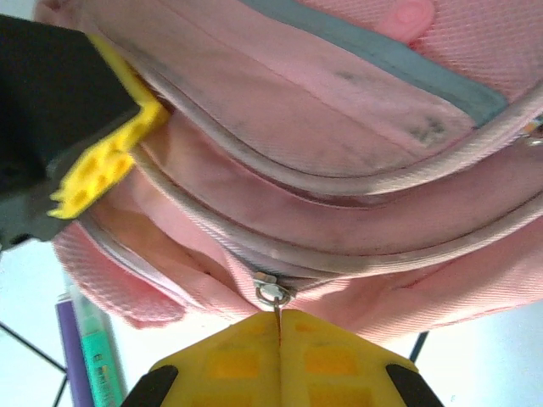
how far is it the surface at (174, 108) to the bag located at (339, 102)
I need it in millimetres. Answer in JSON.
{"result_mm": 65}
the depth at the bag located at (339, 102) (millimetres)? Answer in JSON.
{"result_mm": 122}
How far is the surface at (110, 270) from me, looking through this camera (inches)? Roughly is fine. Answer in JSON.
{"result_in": 6}
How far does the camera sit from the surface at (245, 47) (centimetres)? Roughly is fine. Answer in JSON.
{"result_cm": 13}
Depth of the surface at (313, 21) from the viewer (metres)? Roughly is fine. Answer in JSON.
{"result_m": 0.13}
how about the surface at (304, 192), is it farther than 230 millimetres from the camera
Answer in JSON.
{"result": false}
